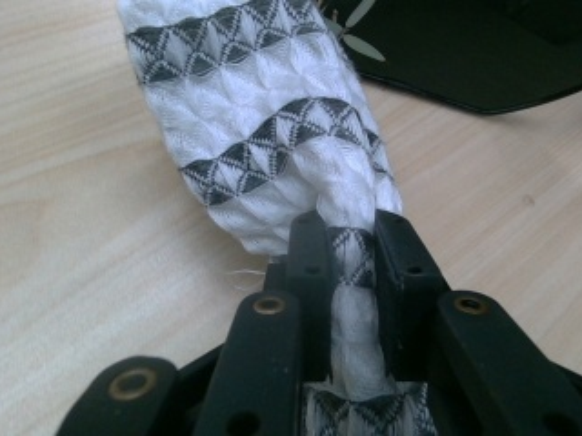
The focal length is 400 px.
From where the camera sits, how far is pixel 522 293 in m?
0.159

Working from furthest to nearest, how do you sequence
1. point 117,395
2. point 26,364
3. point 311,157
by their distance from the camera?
point 26,364 > point 311,157 > point 117,395

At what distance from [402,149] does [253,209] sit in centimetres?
10.3

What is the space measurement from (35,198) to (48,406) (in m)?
0.068

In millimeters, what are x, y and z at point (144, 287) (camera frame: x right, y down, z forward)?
(-49, 24, 135)

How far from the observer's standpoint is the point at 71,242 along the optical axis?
0.137 metres

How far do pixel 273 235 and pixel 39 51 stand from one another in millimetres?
134

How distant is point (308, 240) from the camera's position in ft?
0.276

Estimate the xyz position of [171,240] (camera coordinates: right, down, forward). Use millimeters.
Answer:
(-42, 8, 143)

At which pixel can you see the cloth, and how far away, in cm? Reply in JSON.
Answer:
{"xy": [270, 137], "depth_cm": 9.2}

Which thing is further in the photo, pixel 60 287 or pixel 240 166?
pixel 60 287

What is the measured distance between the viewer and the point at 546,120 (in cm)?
19.8

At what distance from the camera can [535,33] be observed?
151mm

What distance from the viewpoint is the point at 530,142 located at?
190 mm

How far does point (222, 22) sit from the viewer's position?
0.090 metres

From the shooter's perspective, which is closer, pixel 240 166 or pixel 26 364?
pixel 240 166

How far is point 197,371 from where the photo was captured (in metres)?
0.066
